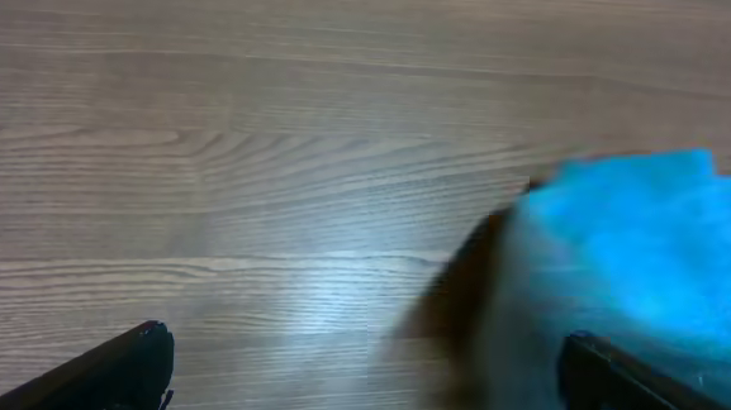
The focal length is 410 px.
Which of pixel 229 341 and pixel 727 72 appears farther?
pixel 727 72

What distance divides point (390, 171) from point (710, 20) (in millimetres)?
571

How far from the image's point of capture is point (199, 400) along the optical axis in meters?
0.332

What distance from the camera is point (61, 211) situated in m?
0.351

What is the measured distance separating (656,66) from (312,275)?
1.775ft

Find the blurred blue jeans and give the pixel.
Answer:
(646, 251)

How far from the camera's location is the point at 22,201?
347 mm

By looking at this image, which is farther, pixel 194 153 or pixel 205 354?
pixel 194 153

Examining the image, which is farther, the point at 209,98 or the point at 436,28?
the point at 436,28

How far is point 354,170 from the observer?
0.417 metres

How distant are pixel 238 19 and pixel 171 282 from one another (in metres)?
0.282

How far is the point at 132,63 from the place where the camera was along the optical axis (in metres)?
0.402

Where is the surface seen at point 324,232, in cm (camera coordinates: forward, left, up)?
(39.2, 3.9, -2.6)

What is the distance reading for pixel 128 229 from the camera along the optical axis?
35.8 centimetres

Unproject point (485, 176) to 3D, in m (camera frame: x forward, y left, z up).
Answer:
(0.446, -0.131, 0.031)

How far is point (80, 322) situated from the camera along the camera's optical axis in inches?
13.02

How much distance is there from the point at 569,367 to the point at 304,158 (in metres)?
0.345

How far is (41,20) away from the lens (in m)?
0.396
